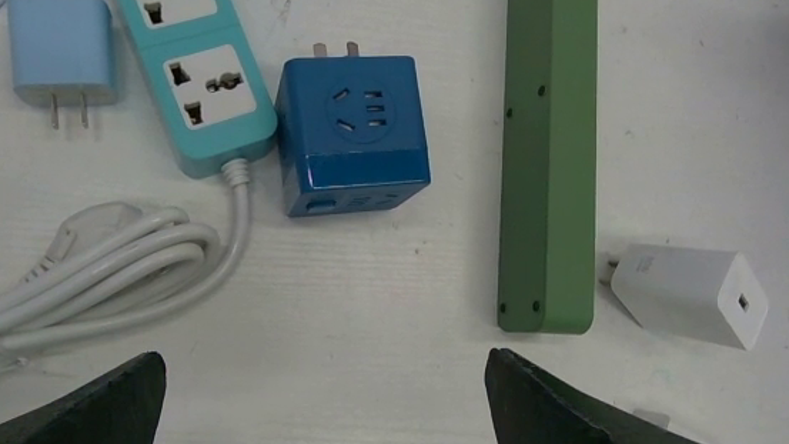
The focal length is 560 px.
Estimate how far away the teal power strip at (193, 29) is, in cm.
25.7
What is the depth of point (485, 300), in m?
0.306
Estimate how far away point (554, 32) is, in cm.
28.1
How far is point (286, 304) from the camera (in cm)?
28.1
